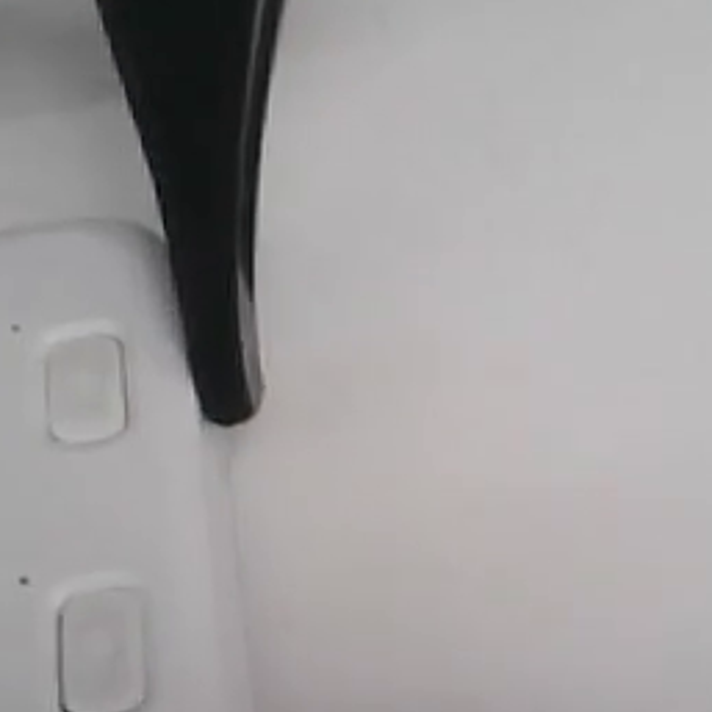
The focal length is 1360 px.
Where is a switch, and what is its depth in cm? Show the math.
Pixel: (84, 369)
Edge pixels: (49, 391), (126, 387)
Apparent size = √((126 - 49)² + (391 - 387)²) = 77 px
True size ≈ 1.1 cm
Depth = focal length × true size / apparent size = 1360 × 1.1 / 77 = 19.4 cm
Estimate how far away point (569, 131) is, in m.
0.242
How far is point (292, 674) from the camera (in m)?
0.205
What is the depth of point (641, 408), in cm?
21.7
